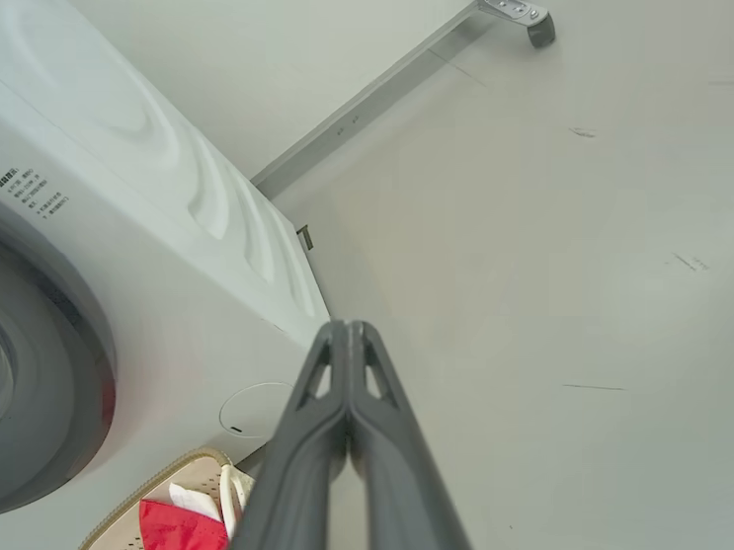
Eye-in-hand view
Along the viewing direction, how far away is the door at (76, 333)? Roughly is fine. Reply in plain English.
The depth at the door at (76, 333) is 394 millimetres.
does the camera sit more than 340 millimetres from the point at (718, 72)
Yes.
What's the distance from my viewpoint to the point at (24, 506)? Roughly is fine. Reply in plain English.
From where the picture was taken, the point at (24, 506) is about 500 millimetres away.
Would you say the point at (63, 239) is behind the point at (276, 59), depth-wise, from the camera's view?
No.
So how far away from us is the point at (656, 411) in this picture? Roughly is fine. Reply in plain English.
The z-distance from the camera to the point at (656, 411) is 438 millimetres.
How far is the point at (227, 388) from me, looking through this camera? Roughly is fine. Reply in plain English.
The point at (227, 388) has a depth from the camera of 538 millimetres.
